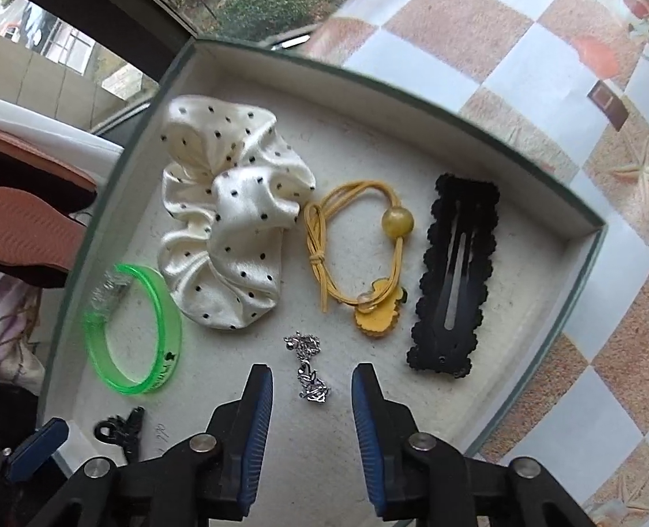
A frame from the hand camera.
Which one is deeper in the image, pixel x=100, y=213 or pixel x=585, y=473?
pixel x=100, y=213

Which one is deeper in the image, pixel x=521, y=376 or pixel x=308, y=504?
pixel x=308, y=504

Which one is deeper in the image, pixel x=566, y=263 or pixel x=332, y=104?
pixel x=332, y=104

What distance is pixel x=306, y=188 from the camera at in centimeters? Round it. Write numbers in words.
fourteen centimetres

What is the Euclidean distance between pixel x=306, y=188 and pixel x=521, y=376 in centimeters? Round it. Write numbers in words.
eleven centimetres

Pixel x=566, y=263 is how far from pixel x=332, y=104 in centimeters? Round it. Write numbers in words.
twelve centimetres

